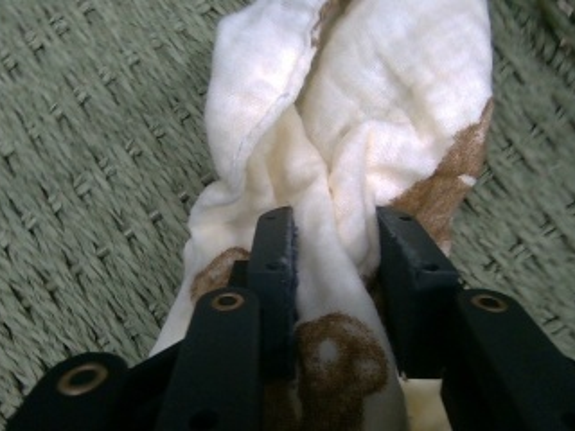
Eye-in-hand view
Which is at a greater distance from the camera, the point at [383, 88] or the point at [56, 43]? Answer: point at [56, 43]
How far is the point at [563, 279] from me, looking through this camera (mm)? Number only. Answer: 122
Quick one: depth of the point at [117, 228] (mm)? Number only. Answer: 134
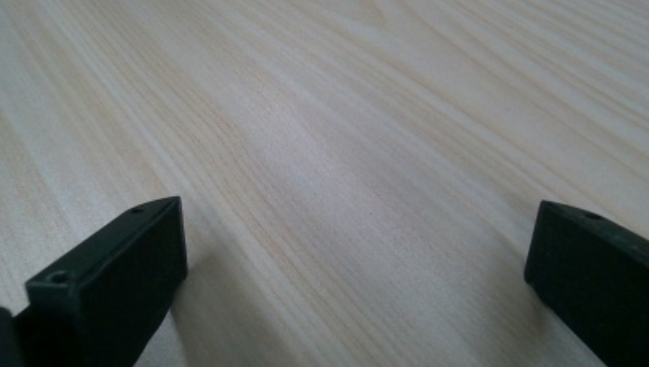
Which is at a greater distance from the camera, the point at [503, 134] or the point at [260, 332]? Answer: point at [503, 134]
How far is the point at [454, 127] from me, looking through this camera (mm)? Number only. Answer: 119
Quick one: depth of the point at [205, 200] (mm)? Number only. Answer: 106
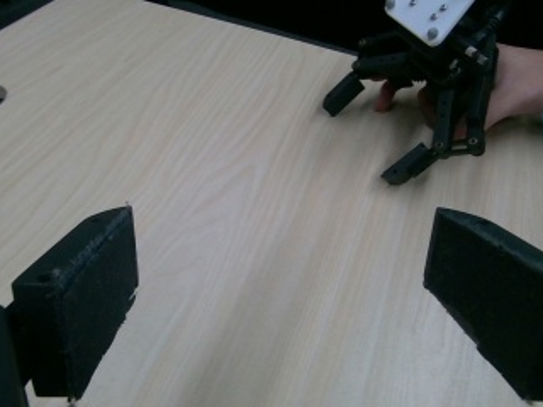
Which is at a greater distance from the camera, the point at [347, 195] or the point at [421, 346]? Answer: point at [347, 195]
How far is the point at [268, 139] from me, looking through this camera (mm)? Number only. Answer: 339
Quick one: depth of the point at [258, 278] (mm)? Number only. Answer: 254
